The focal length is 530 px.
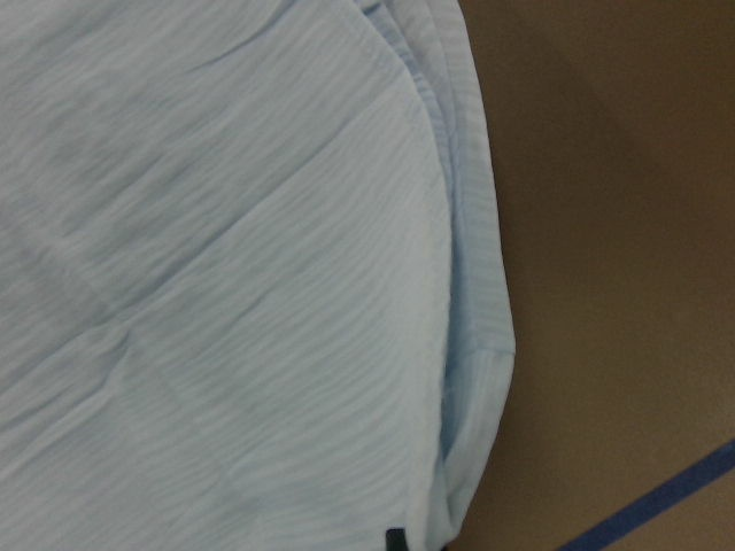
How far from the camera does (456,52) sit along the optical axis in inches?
7.95

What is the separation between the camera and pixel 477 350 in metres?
0.20

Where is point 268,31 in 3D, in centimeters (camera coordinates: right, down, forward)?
(-3.9, -9.5, 20.7)

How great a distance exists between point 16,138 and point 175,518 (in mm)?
174

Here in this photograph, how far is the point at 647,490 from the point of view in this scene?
0.681 ft

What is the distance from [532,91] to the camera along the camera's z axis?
0.20 meters

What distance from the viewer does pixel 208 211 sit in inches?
8.48

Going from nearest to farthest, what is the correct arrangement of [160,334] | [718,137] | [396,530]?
[396,530] < [718,137] < [160,334]

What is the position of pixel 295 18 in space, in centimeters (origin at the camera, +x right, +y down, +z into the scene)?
(-2.8, -9.9, 20.6)

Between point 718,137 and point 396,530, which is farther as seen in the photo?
point 718,137

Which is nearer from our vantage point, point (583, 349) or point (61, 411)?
point (583, 349)

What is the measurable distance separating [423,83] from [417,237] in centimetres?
5.9

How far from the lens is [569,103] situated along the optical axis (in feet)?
0.66

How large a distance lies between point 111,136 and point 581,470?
23.2 centimetres

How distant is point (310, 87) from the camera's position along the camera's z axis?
20.7 cm

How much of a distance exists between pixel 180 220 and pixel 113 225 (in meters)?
0.03

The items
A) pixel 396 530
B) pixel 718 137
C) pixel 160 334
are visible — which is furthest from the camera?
pixel 160 334

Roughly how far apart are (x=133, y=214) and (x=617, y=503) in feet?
0.74

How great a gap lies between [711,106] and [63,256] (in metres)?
0.26

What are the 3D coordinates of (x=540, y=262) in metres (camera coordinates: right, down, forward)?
(0.066, -0.005, 0.205)

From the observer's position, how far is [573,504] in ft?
0.69

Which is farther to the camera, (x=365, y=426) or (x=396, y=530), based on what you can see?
(x=365, y=426)

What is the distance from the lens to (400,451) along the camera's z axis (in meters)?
0.20
